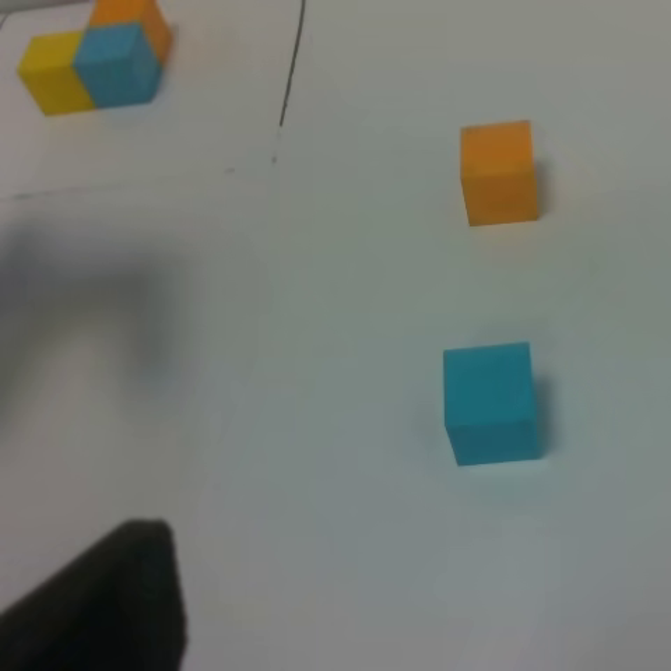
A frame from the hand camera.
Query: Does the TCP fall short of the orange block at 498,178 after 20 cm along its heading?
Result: yes
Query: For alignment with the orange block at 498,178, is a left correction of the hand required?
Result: no
